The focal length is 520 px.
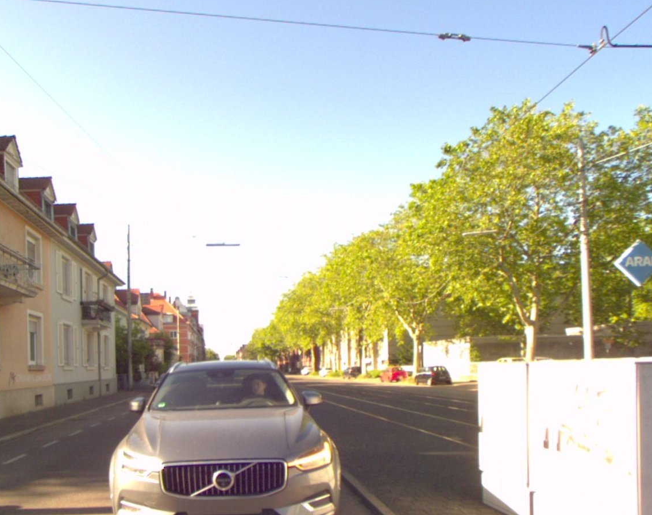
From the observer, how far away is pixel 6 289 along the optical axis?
1369cm

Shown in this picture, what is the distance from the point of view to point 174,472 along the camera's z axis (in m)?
3.50

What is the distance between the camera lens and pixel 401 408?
1794 cm

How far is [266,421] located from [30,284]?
14.0 meters

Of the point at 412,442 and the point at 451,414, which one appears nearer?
the point at 412,442

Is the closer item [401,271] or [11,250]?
[11,250]

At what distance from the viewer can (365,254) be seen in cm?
4672

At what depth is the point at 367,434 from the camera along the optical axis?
11471 millimetres

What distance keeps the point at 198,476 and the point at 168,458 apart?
348 millimetres

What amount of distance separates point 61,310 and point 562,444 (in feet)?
72.1

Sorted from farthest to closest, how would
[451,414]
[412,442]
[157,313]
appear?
1. [157,313]
2. [451,414]
3. [412,442]

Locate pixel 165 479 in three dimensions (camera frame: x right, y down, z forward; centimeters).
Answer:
(-116, 158, 342)

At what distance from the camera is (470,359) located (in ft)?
147

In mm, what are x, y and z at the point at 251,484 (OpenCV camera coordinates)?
(-529, 1601, 3488)

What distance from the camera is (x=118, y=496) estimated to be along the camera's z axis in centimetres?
347

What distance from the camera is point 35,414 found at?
16763 millimetres

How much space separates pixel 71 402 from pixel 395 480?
1971cm

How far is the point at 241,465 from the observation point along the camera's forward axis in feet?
12.1

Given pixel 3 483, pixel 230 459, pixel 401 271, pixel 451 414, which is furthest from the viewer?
pixel 401 271

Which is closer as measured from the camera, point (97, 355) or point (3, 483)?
point (3, 483)

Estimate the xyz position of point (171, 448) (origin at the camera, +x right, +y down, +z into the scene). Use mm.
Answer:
(-1265, 1524, 3915)

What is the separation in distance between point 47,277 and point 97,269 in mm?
7842

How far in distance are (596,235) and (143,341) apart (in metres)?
30.2
